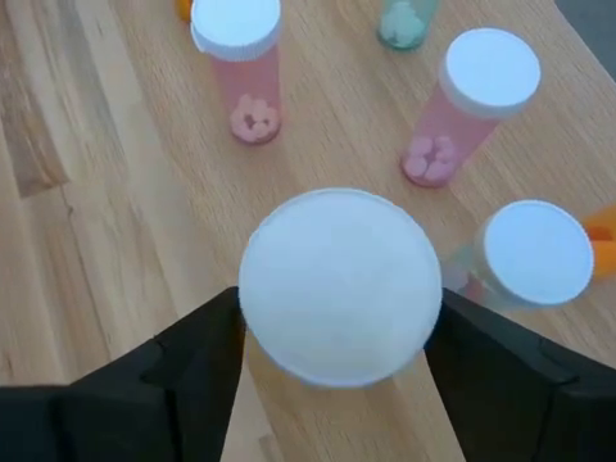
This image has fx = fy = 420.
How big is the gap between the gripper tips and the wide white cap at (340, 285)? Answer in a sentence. The straight-line distance between the gripper tips and the wide white cap at (340, 285) is 27 millimetres.
